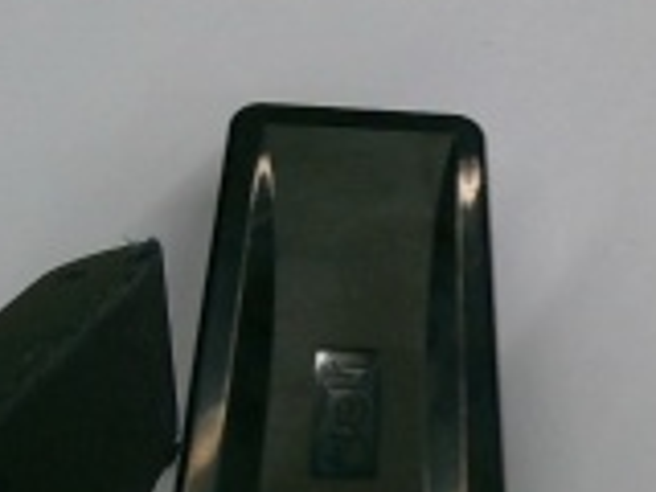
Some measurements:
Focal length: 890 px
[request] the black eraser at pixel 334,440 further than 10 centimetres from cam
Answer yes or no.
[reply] yes
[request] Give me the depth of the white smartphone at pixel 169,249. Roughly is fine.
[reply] no white smartphone in this image
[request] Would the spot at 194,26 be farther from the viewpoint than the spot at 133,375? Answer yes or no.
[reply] yes
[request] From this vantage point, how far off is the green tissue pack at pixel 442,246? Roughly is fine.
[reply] no green tissue pack visible
